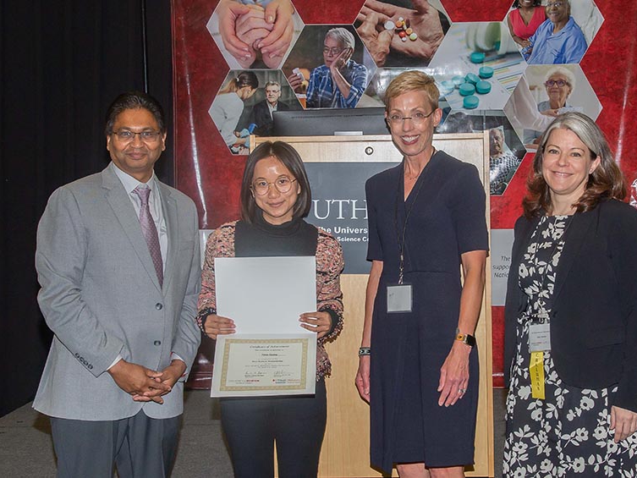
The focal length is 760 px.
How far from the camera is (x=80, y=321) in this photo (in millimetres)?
2061

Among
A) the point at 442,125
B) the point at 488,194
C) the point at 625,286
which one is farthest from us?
the point at 442,125

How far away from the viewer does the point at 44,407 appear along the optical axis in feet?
7.00

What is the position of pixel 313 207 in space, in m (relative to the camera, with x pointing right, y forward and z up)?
(-0.02, 2.87, 0.12)

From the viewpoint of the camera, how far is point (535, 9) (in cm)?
503

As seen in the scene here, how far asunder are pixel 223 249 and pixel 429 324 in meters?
0.66

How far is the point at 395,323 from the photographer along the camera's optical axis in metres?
2.28

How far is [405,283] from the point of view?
89.2 inches

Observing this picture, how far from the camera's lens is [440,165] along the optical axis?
230 centimetres

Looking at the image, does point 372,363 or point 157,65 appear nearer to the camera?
point 372,363

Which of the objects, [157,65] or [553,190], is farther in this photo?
[157,65]

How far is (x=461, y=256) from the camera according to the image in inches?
88.7

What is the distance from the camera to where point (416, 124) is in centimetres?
225

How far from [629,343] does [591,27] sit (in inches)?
139

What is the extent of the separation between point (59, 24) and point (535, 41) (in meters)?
3.15

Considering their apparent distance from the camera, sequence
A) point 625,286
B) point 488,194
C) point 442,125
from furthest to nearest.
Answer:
point 442,125 > point 488,194 > point 625,286

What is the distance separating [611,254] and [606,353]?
0.27 metres

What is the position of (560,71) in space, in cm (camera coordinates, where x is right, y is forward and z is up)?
(162, 503, 112)

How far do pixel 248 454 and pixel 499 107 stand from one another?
355 cm

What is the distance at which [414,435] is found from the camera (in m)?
2.27

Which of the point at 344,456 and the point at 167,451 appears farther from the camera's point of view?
the point at 344,456

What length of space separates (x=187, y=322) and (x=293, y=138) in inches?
34.0

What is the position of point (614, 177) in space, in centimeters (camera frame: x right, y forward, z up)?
(85, 216, 18)
